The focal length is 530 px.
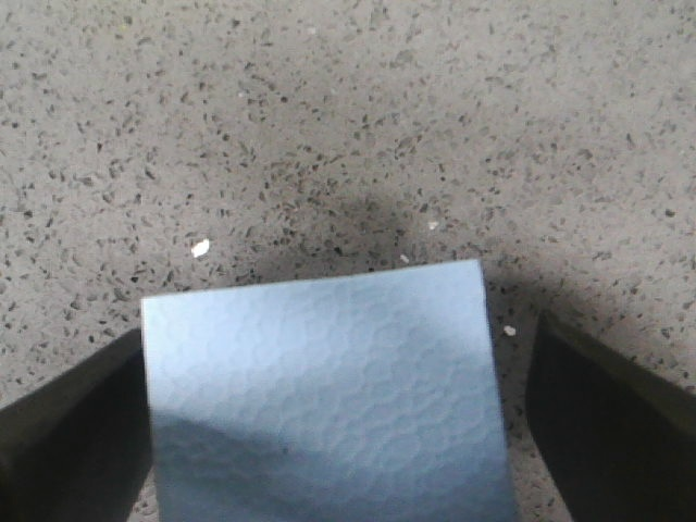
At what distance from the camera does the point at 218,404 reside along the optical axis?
90 mm

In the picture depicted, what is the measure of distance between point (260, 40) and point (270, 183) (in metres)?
0.04

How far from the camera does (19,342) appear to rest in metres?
0.15

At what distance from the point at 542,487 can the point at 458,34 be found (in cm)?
13.5

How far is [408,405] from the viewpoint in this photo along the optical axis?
0.09 m

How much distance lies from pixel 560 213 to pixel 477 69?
0.167 feet

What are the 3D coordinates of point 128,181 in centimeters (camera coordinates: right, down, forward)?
(-6.3, -1.6, 15.4)

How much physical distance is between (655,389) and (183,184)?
0.413 feet

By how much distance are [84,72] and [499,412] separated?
0.14m

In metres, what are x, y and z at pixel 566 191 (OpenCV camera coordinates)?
(0.066, -0.014, 0.162)

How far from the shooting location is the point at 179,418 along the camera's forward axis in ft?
0.29

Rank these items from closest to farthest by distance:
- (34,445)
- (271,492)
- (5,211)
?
1. (34,445)
2. (271,492)
3. (5,211)

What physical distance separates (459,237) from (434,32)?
64 millimetres

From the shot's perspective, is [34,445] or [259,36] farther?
[259,36]

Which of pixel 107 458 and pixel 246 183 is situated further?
pixel 246 183

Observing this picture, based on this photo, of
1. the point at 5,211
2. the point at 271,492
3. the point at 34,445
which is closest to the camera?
the point at 34,445

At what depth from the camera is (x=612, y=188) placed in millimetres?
163

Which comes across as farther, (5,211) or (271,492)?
(5,211)

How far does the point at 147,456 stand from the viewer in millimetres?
94

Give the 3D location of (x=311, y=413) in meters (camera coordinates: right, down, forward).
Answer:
(-0.006, 0.030, 0.091)

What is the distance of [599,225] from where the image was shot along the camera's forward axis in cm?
16.1

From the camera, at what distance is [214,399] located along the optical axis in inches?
3.53

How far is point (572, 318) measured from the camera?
0.516 feet
